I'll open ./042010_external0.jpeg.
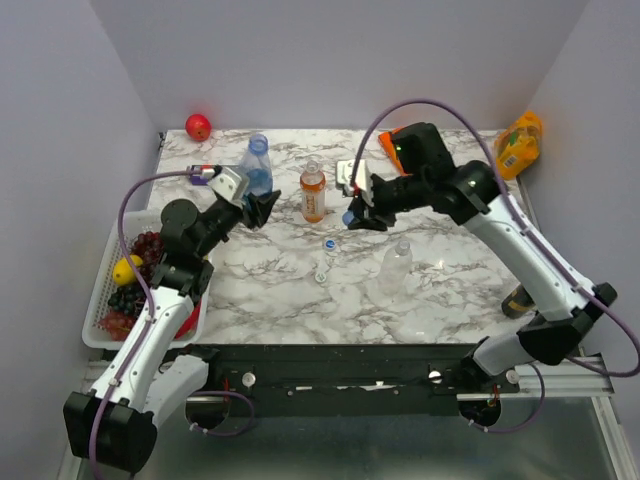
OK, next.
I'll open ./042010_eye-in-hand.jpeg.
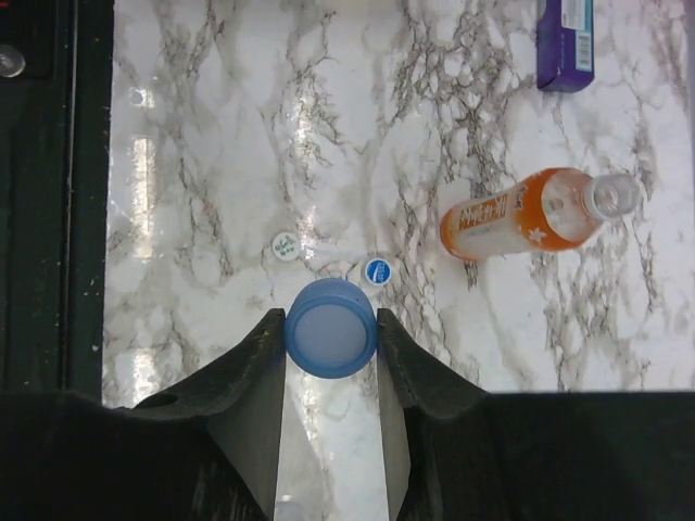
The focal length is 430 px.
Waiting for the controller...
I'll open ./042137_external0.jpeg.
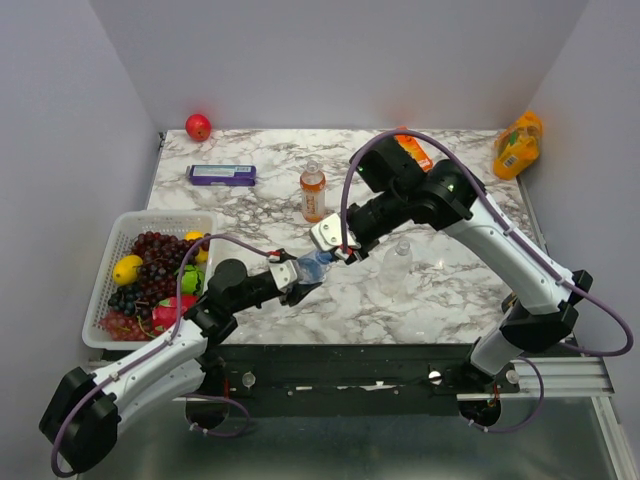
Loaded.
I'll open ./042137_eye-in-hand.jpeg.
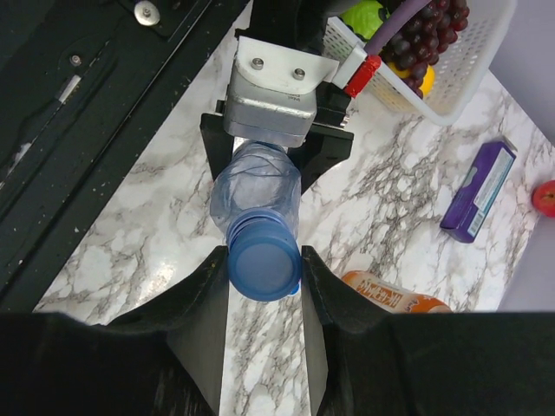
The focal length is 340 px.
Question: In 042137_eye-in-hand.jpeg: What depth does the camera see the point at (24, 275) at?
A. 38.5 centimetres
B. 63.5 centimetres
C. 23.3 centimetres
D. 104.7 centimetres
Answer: A. 38.5 centimetres

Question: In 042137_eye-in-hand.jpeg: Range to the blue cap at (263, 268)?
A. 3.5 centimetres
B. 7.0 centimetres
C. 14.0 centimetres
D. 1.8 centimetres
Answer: C. 14.0 centimetres

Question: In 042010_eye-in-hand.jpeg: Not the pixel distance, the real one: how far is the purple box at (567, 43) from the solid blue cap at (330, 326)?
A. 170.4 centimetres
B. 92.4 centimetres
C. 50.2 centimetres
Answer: C. 50.2 centimetres

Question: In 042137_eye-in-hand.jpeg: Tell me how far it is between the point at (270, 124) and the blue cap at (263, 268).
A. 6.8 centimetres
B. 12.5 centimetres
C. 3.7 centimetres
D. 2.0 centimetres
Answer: A. 6.8 centimetres

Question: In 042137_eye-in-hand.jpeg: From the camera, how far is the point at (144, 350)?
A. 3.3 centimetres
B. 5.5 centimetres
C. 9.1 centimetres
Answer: B. 5.5 centimetres

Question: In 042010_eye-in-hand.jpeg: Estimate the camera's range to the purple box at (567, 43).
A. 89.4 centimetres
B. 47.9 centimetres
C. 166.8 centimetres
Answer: B. 47.9 centimetres

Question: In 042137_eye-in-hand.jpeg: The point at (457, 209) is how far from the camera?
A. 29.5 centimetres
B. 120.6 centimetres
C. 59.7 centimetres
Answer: C. 59.7 centimetres

